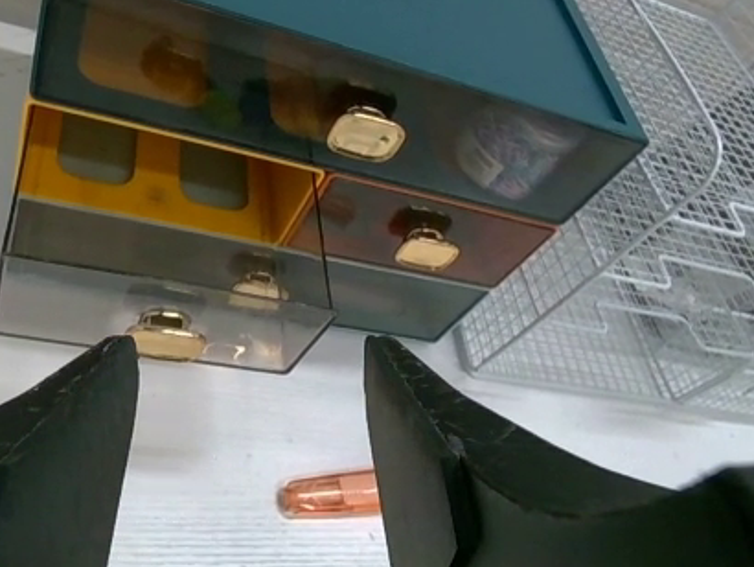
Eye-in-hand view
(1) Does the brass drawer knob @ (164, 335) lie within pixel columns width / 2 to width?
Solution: no
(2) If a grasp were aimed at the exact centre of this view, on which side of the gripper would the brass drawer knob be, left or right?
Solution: left
